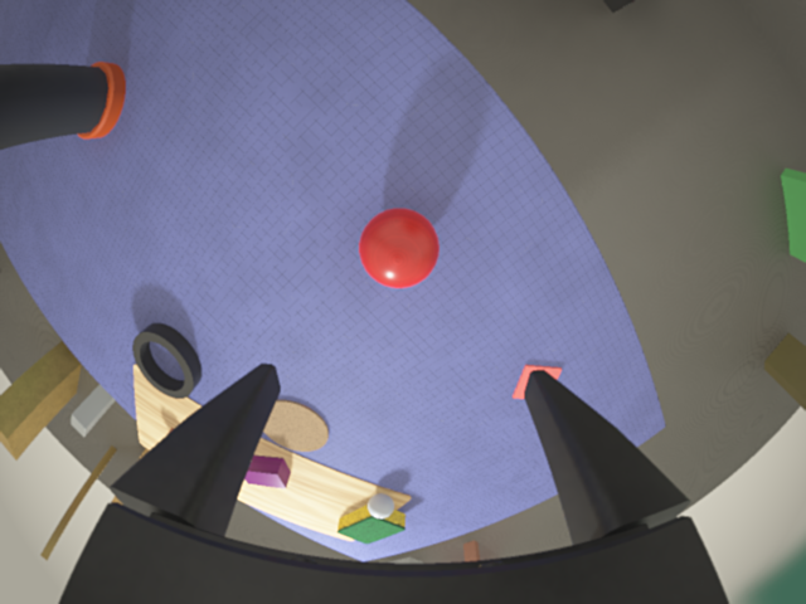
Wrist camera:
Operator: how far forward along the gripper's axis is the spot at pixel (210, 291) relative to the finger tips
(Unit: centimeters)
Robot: ~18.4cm.
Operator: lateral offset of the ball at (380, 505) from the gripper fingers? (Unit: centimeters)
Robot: Left 3.4cm.
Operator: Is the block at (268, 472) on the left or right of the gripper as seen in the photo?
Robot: Left.
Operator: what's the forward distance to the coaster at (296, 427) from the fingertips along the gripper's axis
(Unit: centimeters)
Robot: ~17.5cm.
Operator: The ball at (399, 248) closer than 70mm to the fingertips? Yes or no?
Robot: No.
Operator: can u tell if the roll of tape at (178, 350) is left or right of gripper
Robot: Left.
